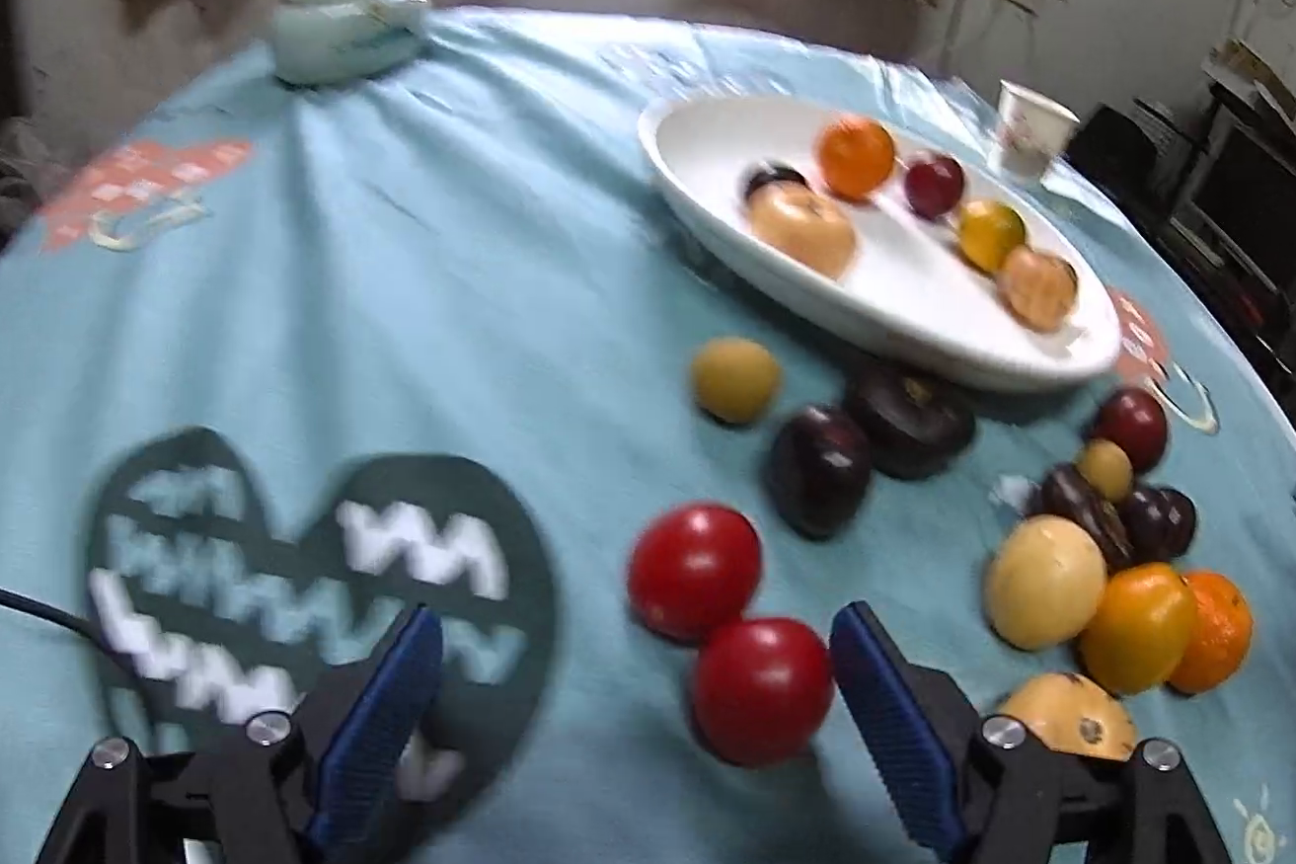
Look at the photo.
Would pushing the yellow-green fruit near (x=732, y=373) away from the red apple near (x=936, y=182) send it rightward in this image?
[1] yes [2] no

2

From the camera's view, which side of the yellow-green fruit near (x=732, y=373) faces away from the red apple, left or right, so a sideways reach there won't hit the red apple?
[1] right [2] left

2

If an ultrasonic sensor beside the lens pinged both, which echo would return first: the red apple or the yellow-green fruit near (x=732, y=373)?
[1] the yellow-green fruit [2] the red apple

1

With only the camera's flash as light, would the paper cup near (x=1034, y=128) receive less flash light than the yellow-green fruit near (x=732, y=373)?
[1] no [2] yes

2

